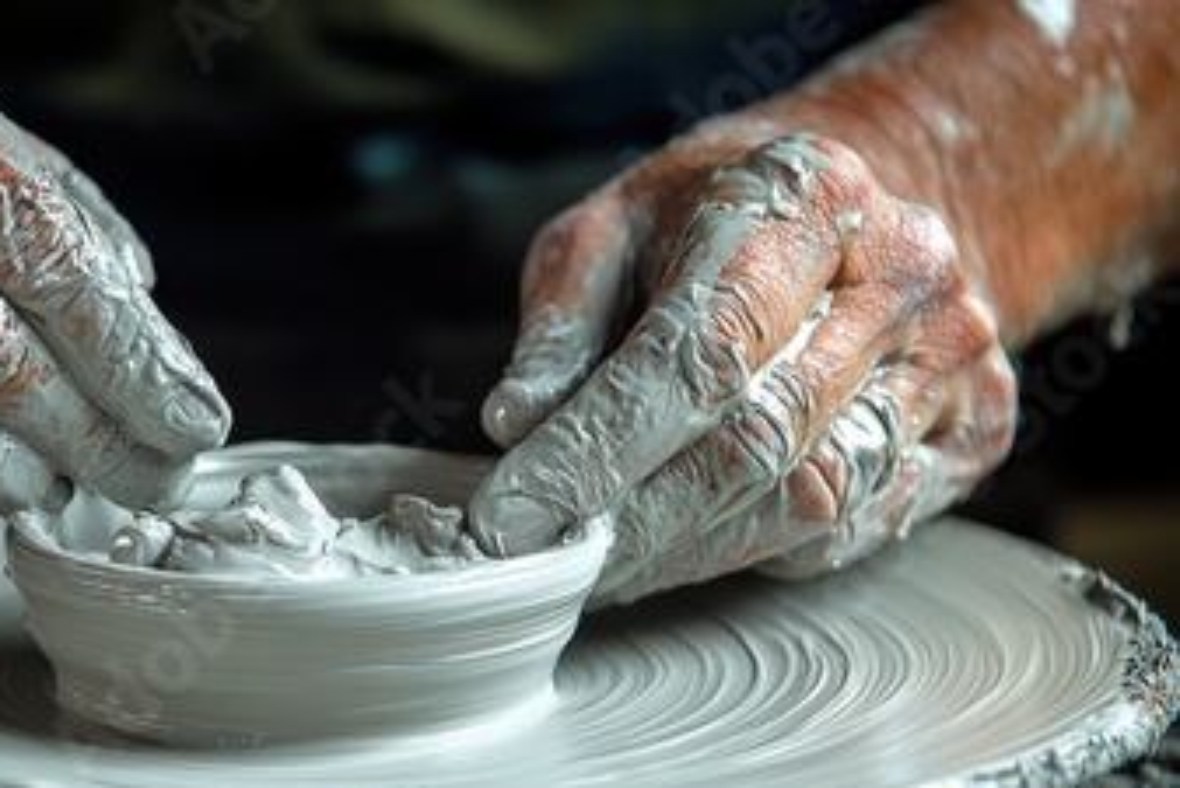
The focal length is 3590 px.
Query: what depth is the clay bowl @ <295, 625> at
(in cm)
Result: Close to 79.4 centimetres.
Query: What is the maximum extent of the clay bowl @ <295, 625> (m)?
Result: It's about 0.123 metres long.
